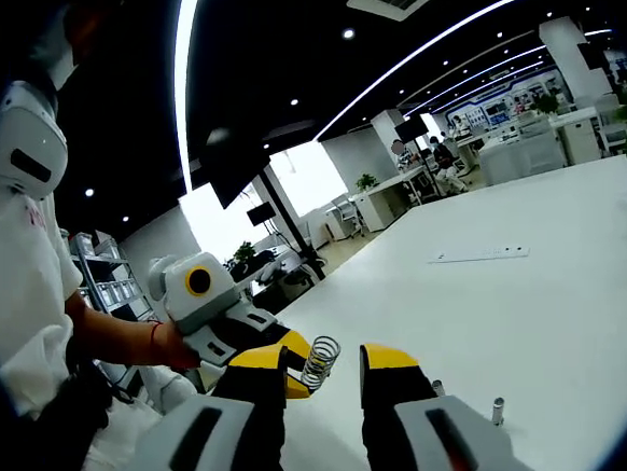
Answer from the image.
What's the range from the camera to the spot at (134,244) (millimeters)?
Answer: 3653 mm
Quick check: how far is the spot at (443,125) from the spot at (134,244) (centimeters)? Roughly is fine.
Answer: 853 cm
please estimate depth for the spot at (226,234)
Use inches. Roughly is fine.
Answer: 176 in
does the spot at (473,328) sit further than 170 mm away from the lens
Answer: Yep
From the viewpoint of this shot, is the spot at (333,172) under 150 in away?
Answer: Nope
